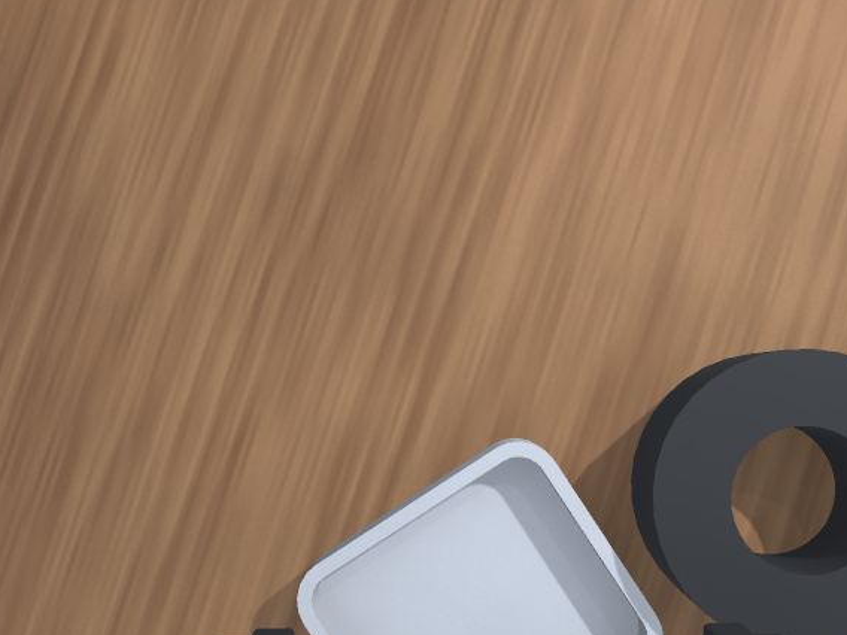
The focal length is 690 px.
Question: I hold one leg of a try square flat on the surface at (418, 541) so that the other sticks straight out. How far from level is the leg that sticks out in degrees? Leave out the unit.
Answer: 90

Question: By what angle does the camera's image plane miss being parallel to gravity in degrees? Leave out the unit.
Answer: 84

